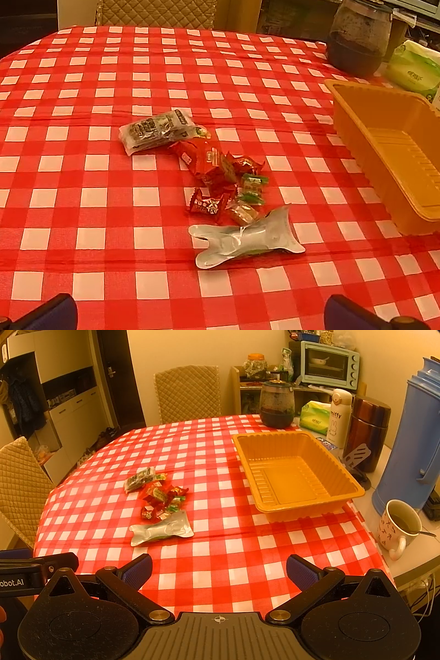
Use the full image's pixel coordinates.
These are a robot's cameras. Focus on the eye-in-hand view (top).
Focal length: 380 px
End to end, the dark packet at pixel (155, 131) spans about 8.8 centimeters.
The depth of the dark packet at pixel (155, 131) is 43.7 centimeters.
In camera coordinates, the silver pouch at pixel (245, 238) has a depth of 34.5 centimeters.
The distance of the dark packet at pixel (155, 131) from the silver pouch at pixel (245, 238) is about 17.6 centimeters.
